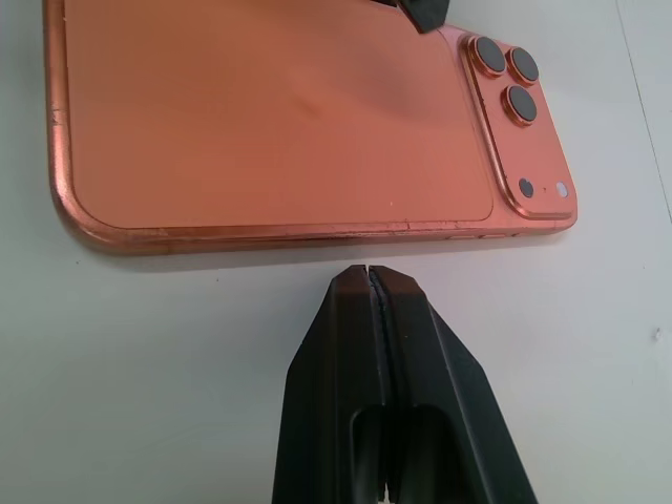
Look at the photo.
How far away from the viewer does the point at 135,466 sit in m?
0.076 metres
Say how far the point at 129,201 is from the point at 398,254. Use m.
0.068 metres
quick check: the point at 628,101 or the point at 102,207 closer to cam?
the point at 102,207
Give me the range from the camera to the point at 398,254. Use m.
0.114 metres
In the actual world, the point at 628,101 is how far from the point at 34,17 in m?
0.267 metres
